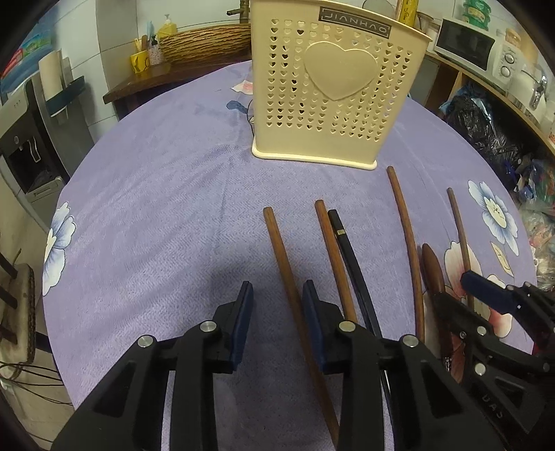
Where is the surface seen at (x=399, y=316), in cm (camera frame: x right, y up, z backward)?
(8.4, -5.8, -12.2)

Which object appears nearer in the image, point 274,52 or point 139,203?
point 274,52

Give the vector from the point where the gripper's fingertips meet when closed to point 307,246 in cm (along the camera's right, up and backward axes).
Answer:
(2.1, 2.5, -1.8)

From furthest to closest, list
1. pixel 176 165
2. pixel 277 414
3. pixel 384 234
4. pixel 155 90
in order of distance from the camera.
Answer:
pixel 155 90
pixel 176 165
pixel 384 234
pixel 277 414

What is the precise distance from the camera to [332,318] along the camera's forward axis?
0.085m

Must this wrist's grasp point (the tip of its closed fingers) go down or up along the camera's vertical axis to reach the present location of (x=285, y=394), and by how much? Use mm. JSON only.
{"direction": "down", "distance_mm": 56}

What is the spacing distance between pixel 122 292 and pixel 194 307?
5.8cm

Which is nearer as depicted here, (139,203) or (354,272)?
(354,272)

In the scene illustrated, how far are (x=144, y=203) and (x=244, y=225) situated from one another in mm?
95

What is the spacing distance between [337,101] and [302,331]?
171 millimetres

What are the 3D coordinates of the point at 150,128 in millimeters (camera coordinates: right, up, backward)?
(-178, 146, -233)

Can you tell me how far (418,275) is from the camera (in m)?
0.135

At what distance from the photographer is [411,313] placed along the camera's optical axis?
0.404 feet

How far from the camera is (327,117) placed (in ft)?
0.523

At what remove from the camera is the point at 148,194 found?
6.51 inches

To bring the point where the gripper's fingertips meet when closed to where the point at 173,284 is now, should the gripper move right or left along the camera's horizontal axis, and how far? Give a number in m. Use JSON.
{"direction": "left", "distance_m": 0.068}

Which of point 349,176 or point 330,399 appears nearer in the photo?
point 330,399

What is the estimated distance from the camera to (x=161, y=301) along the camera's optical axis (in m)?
0.117

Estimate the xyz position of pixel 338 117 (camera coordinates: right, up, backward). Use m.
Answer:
(0.052, 0.100, -0.160)

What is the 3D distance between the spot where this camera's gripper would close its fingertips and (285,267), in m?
0.014

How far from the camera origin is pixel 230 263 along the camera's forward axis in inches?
5.39

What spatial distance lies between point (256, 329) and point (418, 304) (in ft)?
0.377

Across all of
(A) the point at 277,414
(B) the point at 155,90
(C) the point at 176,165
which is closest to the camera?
(A) the point at 277,414

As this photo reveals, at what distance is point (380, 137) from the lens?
0.171 metres

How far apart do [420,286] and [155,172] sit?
0.837 feet

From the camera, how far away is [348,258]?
0.141 m

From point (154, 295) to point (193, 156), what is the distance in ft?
0.461
